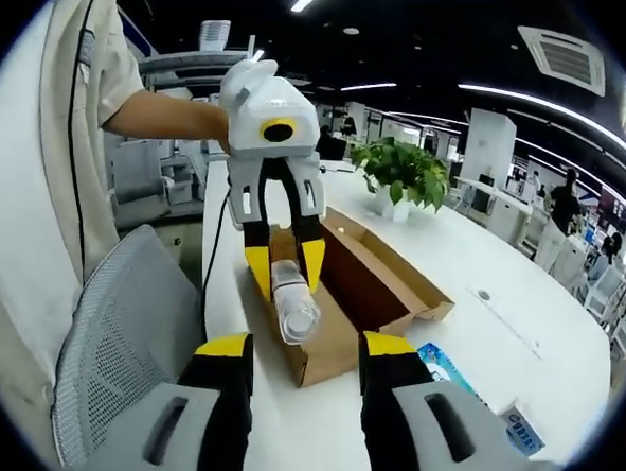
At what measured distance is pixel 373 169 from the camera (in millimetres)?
712

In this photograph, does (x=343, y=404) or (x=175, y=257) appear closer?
(x=343, y=404)

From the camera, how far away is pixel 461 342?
310 mm

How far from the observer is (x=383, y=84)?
4.41 meters

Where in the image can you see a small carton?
(521, 430)

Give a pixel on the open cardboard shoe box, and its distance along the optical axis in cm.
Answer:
[373,278], 33.1 cm

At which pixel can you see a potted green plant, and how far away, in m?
(399,177), 0.675 m

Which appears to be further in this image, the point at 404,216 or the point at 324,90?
the point at 324,90

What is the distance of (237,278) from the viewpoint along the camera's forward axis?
41.8 centimetres

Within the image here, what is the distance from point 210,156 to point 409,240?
6.763 feet

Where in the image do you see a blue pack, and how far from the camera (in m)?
(442,366), 0.235 m

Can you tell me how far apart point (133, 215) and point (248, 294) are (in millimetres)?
1520

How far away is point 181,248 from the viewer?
1783 millimetres

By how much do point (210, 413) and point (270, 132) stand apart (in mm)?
167

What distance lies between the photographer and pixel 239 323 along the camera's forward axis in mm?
323

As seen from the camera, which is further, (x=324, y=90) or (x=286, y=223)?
(x=324, y=90)

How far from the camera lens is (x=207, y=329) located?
299mm

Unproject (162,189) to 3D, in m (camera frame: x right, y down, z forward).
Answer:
(-1.273, -0.397, 1.558)

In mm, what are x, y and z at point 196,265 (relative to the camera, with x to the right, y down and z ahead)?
(-935, 243, 1611)

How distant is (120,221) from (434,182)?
1.92m

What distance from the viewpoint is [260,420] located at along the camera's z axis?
0.623 ft
